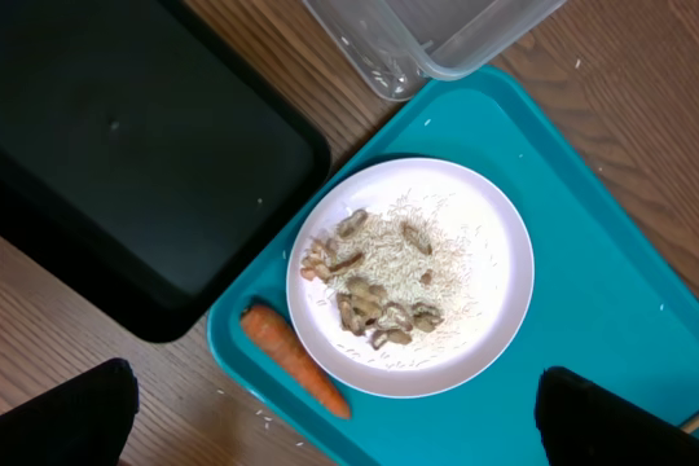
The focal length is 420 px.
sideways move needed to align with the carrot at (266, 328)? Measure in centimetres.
About 5.2cm left.
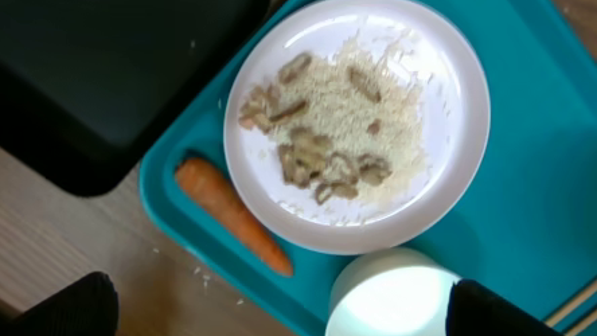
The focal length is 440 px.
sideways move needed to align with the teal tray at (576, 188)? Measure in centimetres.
About 23.9cm right.
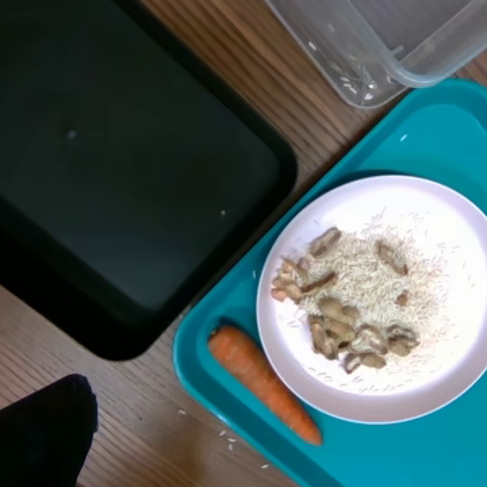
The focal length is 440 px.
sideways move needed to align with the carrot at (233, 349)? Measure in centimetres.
About 4.9cm left.
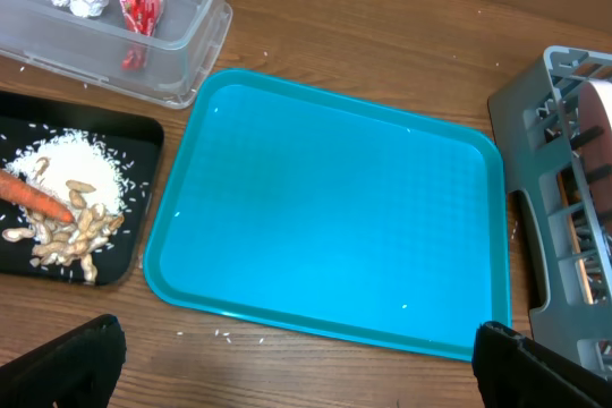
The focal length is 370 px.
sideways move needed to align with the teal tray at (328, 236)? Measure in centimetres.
About 3.2cm right.
